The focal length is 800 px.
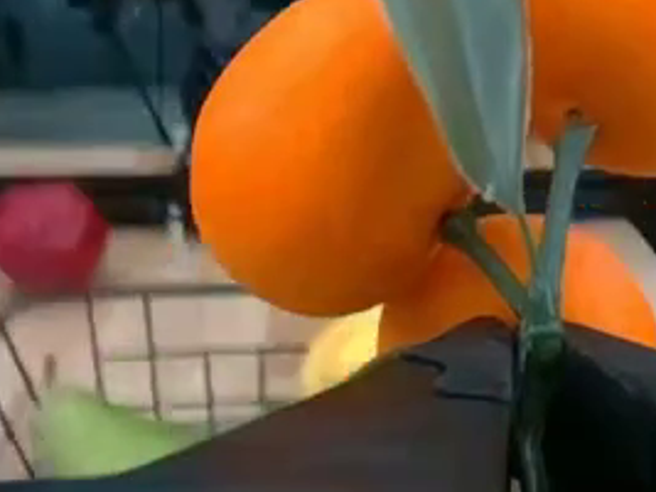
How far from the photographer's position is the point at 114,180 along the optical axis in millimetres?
750

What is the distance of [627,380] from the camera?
67mm

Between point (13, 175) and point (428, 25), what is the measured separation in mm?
722

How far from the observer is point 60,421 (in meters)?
0.350

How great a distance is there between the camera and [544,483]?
87 mm

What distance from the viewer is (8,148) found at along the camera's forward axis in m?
0.830

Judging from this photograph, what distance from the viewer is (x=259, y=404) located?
1.687ft

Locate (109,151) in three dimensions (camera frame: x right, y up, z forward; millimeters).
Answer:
(-210, 94, 822)

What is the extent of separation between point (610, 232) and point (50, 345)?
1.531 ft

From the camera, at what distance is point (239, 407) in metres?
0.514

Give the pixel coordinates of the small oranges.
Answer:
(644,30)

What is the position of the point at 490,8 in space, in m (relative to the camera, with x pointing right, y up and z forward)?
(0.020, 0.029, 0.095)

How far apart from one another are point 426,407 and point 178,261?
2.023ft

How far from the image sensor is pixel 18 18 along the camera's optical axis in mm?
3449
